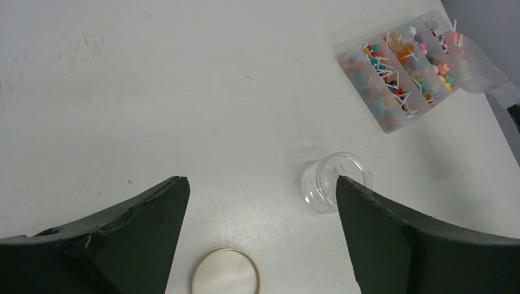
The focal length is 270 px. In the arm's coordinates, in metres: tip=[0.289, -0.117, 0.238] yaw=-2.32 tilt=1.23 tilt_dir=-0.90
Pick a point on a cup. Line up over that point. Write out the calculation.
Cup: at (340, 163)
Going straight down, the gripper lands at: (198, 214)
Gap right in the image ≈ 0.194 m
Gap up in the image ≈ 0.076 m
Image right, in the arm's axes = (cos(yaw), sin(yaw)) = (cos(-2.32), sin(-2.32)) = (-0.681, -0.732)
Image up, in the arm's axes = (-sin(yaw), cos(yaw)) = (0.732, -0.681)
Move = gap right * image right + gap up * image up = 0.194 * (-0.681, -0.732) + 0.076 * (0.732, -0.681) = (-0.076, -0.194) m
Goal = tip + move = (0.289, -0.117) + (-0.076, -0.194) = (0.213, -0.311) m
Length of the move = sqrt((-0.076)^2 + (-0.194)^2) = 0.208 m
Lined up already (within 0.02 m)? 0.208 >= 0.02, so no
